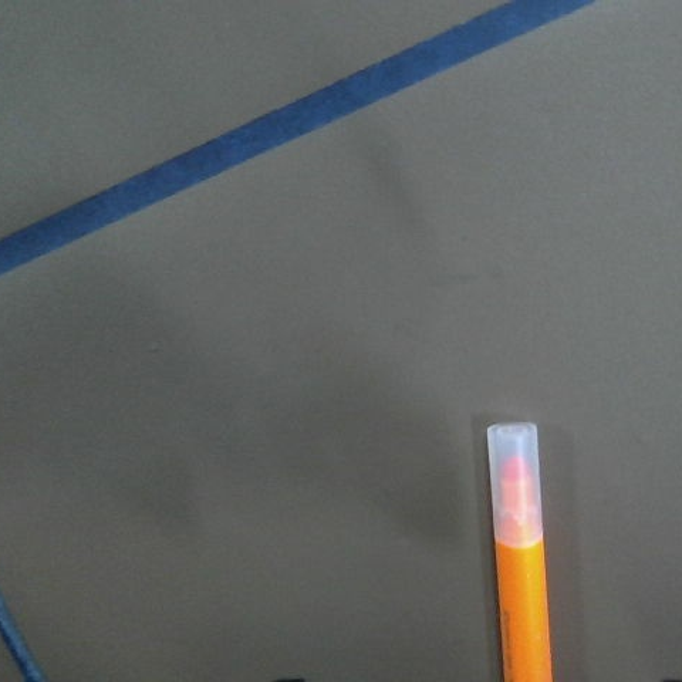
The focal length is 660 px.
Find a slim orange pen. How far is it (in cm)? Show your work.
Pixel: (516, 517)
Edge pixels: (496, 554), (543, 551)
Size in the image = √((543 - 496)² + (554 - 551)²) = 47 px
True size ≈ 1.5 cm
Distance = focal length · true size / size in the image = 660 · 1.5 / 47 = 21.1 cm
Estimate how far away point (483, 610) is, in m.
0.225
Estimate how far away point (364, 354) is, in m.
0.214
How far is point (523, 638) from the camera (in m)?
0.218
